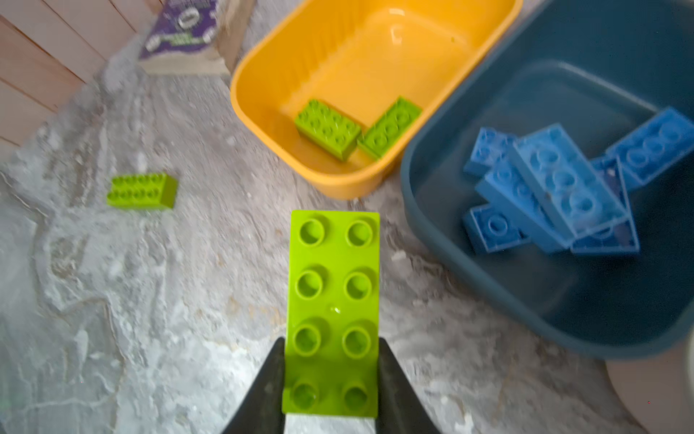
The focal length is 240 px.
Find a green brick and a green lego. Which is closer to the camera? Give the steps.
Green brick: at (331, 351), depth: about 7.9 cm
Green lego: at (138, 192), depth: about 24.8 cm
Compare the depths: 7.9 < 24.8
Answer: green brick
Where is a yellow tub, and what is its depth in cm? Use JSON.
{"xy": [350, 53], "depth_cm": 28.5}
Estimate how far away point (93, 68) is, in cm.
41.2
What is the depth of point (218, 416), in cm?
19.5
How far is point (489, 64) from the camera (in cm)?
17.7
